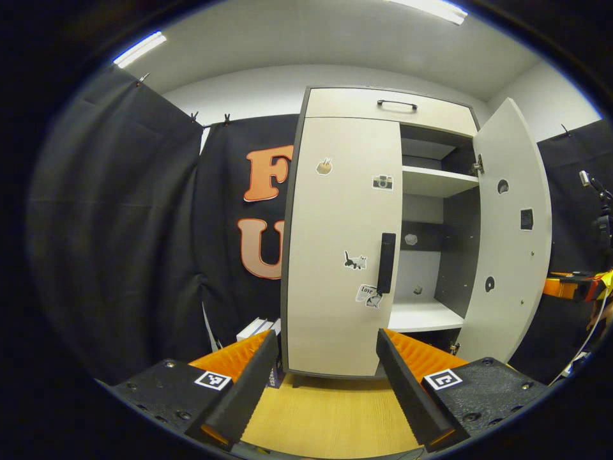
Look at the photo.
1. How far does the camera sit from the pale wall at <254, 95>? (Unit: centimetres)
106.6 cm, roughly.
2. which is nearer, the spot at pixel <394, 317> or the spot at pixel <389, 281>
It looks like the spot at pixel <389, 281> is nearer.
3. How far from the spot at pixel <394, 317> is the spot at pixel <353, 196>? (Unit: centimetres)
Roughly 41.7 cm.
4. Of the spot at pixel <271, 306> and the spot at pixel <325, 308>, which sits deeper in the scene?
The spot at pixel <271, 306> is further away.
